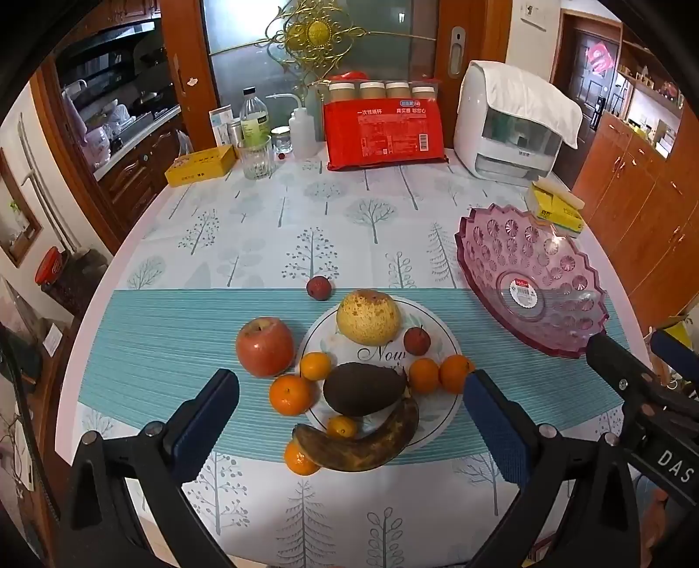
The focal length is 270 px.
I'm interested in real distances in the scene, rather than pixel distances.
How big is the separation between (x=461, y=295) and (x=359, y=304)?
167mm

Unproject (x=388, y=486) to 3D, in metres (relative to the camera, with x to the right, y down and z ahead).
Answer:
(0.042, 0.198, 0.226)

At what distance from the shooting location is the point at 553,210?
419mm

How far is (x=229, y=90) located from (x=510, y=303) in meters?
0.834

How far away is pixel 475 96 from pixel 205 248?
2.049 feet

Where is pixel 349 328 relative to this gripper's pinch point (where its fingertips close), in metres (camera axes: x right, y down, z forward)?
(0.002, 0.000, 0.160)

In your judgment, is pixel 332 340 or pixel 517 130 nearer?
pixel 332 340

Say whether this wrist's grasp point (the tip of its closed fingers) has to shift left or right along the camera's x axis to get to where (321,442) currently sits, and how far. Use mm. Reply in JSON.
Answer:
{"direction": "left", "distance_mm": 22}

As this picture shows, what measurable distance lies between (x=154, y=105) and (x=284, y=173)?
1.752 meters

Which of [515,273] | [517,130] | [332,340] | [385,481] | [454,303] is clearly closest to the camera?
[385,481]

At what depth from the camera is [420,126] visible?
0.501 metres

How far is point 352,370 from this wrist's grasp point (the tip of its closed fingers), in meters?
0.132

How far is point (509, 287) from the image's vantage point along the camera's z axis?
0.364 meters

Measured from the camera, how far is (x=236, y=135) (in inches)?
22.28

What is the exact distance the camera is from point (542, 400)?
264mm

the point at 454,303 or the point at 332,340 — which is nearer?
the point at 332,340

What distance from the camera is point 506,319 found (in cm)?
28.0

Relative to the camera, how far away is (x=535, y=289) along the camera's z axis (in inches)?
14.22

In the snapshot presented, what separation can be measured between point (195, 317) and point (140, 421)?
0.579 ft

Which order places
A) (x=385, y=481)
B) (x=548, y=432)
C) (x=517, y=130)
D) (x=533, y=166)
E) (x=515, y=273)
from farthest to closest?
(x=533, y=166) → (x=517, y=130) → (x=515, y=273) → (x=385, y=481) → (x=548, y=432)

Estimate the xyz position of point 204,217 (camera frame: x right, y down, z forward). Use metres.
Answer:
(-0.292, -0.161, 0.475)

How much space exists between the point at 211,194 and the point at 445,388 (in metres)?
0.593

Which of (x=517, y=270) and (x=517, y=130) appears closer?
(x=517, y=270)

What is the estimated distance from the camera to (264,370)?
27.0cm

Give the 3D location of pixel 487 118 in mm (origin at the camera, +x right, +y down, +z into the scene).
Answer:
(291, -372, 414)

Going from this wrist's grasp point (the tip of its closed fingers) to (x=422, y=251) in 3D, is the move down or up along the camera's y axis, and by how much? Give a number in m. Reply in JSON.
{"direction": "up", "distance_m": 0.105}

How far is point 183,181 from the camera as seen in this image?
56.1cm
